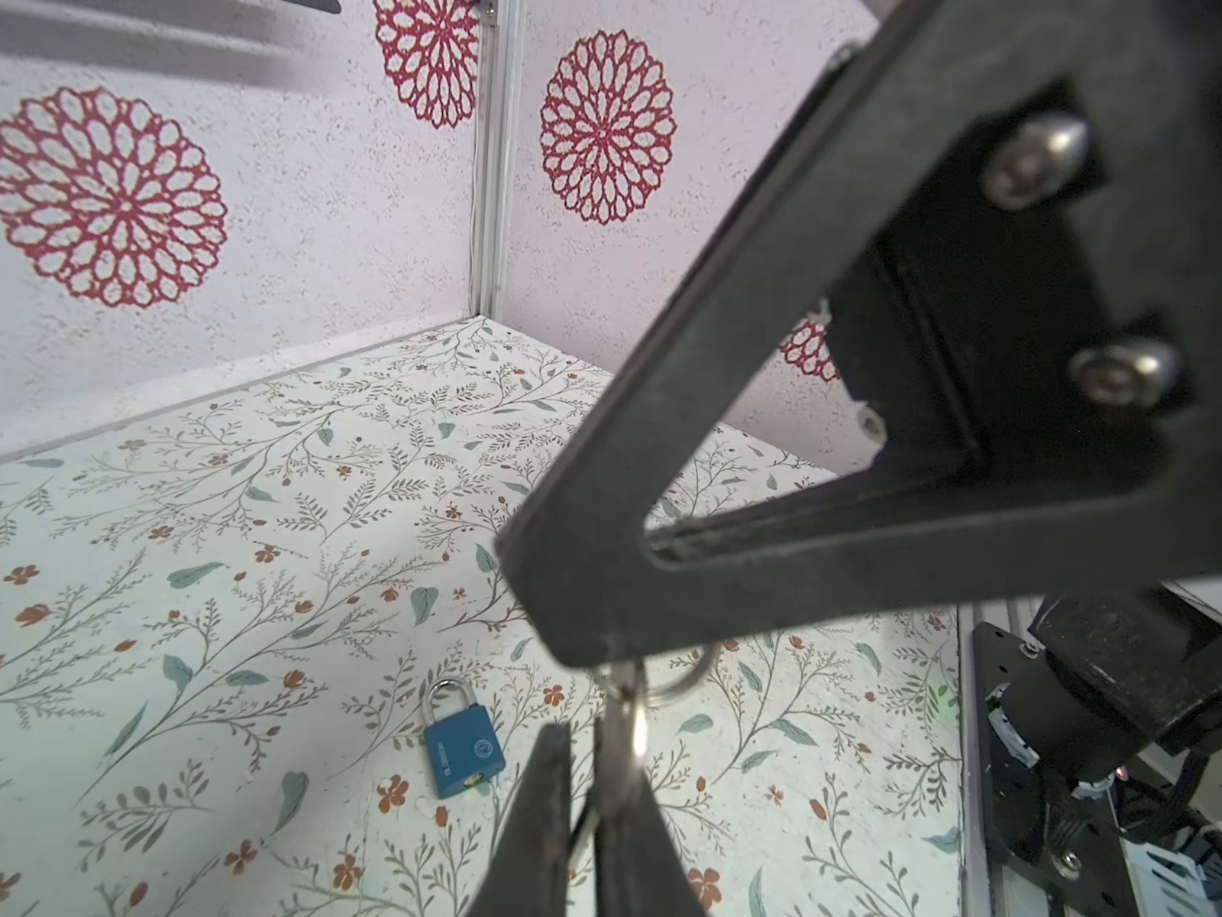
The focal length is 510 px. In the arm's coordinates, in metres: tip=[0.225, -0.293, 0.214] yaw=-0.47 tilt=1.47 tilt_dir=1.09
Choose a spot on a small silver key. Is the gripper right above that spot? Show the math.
Small silver key: pixel (635, 730)
Where the gripper would land: (578, 750)
Gap right in the image ≈ 0.005 m
Gap up in the image ≈ -0.008 m (measured in the arm's xy plane; from this camera angle, the point appears above the landing spot)
Image right, in the arm's axes = (cos(yaw), sin(yaw)) = (cos(-0.47), sin(-0.47)) = (0.892, -0.453)
Image up, in the arm's axes = (-sin(yaw), cos(yaw)) = (0.453, 0.892)
Move = gap right × image right + gap up × image up = 0.005 × (0.892, -0.453) + (-0.008) × (0.453, 0.892) = (0.001, -0.009) m
Goal = tip + move = (0.225, -0.293) + (0.001, -0.009) = (0.226, -0.302) m
Distance to move = √(0.001² + (-0.009)²) = 0.009 m
Lined up (within 0.02 m)? 0.009 < 0.02, so yes
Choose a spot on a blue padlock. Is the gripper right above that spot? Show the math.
Blue padlock: pixel (463, 746)
Where the gripper would land: (578, 750)
Gap right in the image ≈ -0.033 m
Gap up in the image ≈ 0.110 m
Image right, in the arm's axes = (cos(yaw), sin(yaw)) = (cos(-0.47), sin(-0.47)) = (0.892, -0.453)
Image up, in the arm's axes = (-sin(yaw), cos(yaw)) = (0.453, 0.892)
Move = gap right × image right + gap up × image up = -0.033 × (0.892, -0.453) + 0.110 × (0.453, 0.892) = (0.020, 0.113) m
Goal = tip + move = (0.225, -0.293) + (0.020, 0.113) = (0.245, -0.180) m
Distance to move = √(0.020² + 0.113²) = 0.115 m
Lined up (within 0.02 m)? 0.115 ≥ 0.02, so no
